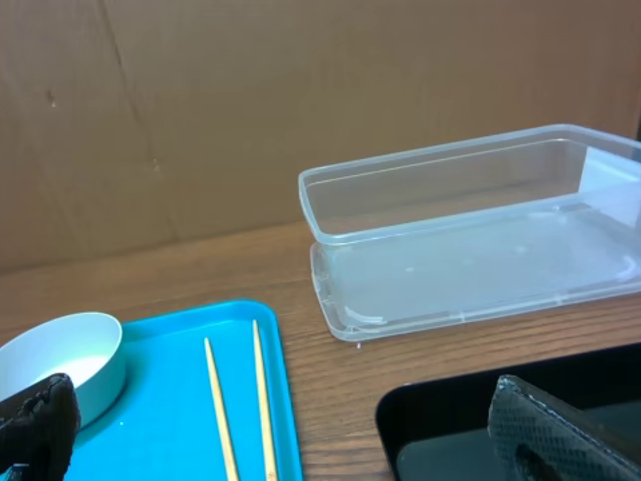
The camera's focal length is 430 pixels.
- How far would I have to move to get from the surface at [126, 143] to the surface at [429, 60] in a straight line?
- around 40.8 cm
- How far would I have to move to get from the surface at [194, 150] to the surface at [394, 373] in a straight line?
- around 39.2 cm
- How far would I have to move to get from the surface at [174, 22] to the surface at [67, 55] in a straight line?
- around 13.8 cm
- Let me know the depth of the surface at [429, 60].
- around 56.0 cm
